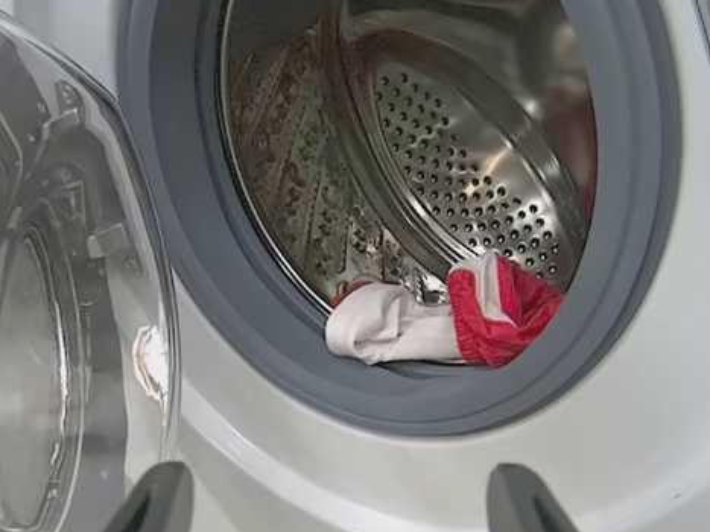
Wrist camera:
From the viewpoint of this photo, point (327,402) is 50.0 cm away.
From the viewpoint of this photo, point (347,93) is 85.3 cm away.
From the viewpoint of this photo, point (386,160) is 86.2 cm away.
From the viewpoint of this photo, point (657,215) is 34.2 cm away.
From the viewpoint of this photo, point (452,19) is 76.6 cm away.
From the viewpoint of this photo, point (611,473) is 39.3 cm away.
